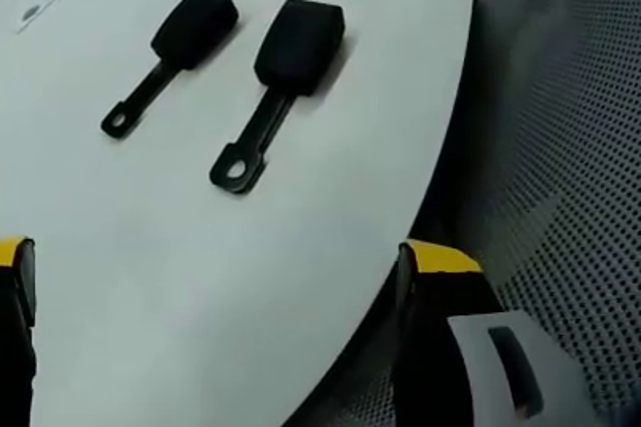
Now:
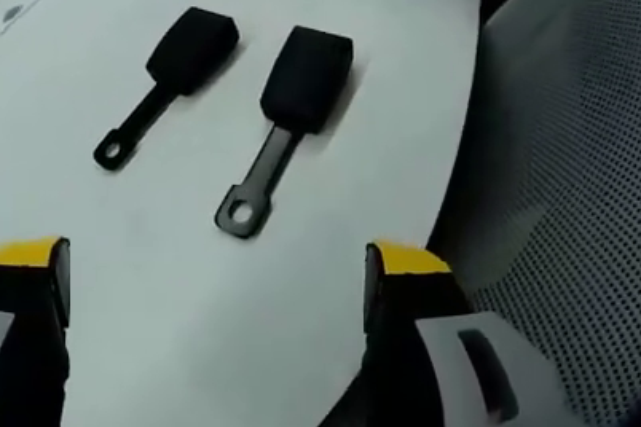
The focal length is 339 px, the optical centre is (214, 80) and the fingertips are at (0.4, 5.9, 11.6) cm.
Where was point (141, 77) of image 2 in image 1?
[147, 56]
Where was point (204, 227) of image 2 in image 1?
[201, 183]
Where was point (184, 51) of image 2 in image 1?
[186, 29]
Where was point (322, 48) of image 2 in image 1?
[313, 17]
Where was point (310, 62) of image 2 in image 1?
[301, 30]
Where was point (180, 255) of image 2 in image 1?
[176, 213]
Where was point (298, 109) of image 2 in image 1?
[290, 73]
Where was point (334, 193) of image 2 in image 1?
[327, 149]
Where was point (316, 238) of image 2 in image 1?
[310, 192]
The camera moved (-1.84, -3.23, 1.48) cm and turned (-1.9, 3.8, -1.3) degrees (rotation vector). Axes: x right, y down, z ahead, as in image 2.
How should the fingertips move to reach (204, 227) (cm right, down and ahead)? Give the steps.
In image 1: (201, 183)
Lens distortion: too large to triangulate
Depth: about 20.5 cm
Right of the camera: about -0.6 cm
Down from the camera: about 9.5 cm
From the fingertips = (right, down, depth) - fingertips = (-0.6, 9.5, 20.5) - (0.4, 5.9, 11.6) = (-1.0, 3.6, 8.9) cm
If I closed now, would that point be between the fingertips? no
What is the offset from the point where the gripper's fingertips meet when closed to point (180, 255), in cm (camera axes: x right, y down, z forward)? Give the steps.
In image 1: (176, 213)
Lens distortion: too large to triangulate
Depth: about 19.5 cm
Right of the camera: about -2.1 cm
Down from the camera: about 11.2 cm
From the fingertips = (right, down, depth) - fingertips = (-2.1, 11.2, 19.5) - (0.4, 5.9, 11.6) = (-2.5, 5.3, 7.9) cm
If I closed now, would that point be between the fingertips? no
